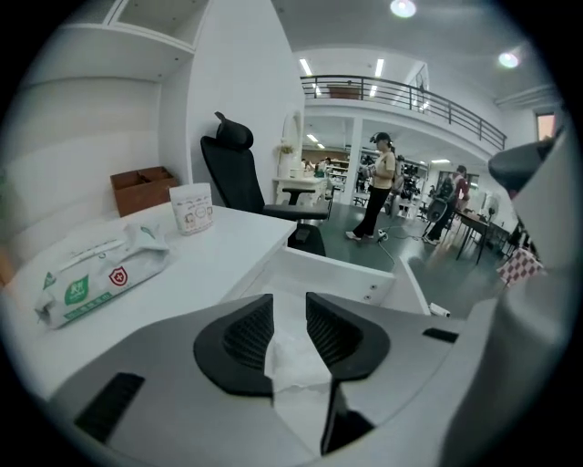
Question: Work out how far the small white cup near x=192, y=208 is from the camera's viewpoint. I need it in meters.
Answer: roughly 0.202 meters

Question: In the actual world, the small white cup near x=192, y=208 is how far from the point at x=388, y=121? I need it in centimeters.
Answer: roughly 439.1 centimeters

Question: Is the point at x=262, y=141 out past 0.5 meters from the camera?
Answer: yes

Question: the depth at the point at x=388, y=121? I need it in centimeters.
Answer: roughly 245.8 centimeters

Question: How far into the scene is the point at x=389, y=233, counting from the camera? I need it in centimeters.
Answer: roughly 221.4 centimeters

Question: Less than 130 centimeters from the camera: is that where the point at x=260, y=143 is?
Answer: yes

